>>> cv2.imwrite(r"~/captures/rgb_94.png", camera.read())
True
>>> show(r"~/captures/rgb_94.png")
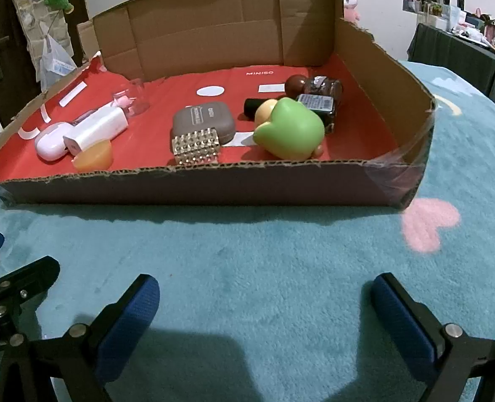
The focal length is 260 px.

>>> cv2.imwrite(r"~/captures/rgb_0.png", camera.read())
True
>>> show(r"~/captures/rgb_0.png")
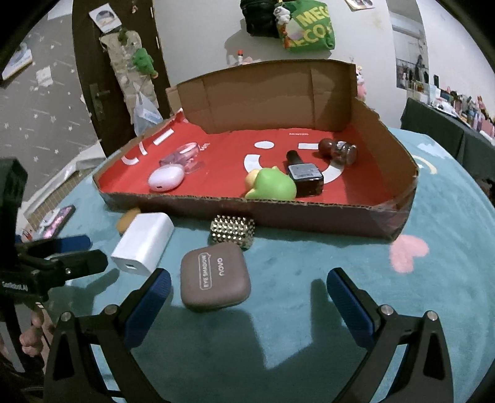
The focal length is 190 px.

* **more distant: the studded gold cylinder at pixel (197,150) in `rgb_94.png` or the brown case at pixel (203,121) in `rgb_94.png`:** the brown case
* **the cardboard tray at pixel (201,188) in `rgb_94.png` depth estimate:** 13.1 centimeters
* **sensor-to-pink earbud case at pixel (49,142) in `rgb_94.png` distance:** 20.2 centimeters
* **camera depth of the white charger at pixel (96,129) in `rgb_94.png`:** 20.4 centimeters
